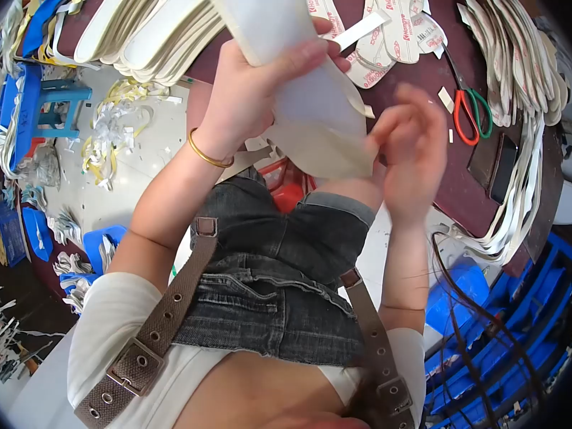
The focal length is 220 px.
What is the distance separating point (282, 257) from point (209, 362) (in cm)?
22.3

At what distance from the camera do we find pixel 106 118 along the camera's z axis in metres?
0.846

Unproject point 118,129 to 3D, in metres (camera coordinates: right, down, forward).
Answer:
(-0.962, -0.491, 0.928)

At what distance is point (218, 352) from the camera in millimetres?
152

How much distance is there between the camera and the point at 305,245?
383 millimetres

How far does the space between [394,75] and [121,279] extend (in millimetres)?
447

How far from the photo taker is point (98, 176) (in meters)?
1.005

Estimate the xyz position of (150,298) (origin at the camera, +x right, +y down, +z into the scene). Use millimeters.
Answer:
(-122, 78, 163)

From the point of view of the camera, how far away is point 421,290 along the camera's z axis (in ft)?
0.873

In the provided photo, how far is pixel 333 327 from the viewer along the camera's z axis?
198 mm

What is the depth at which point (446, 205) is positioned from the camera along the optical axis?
14.60 inches

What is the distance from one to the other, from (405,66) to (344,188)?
268mm

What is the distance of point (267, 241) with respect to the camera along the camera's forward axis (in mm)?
359

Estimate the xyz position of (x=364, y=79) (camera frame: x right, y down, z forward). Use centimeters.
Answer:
(12.1, -20.1, 27.0)

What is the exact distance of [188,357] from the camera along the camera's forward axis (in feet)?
0.437
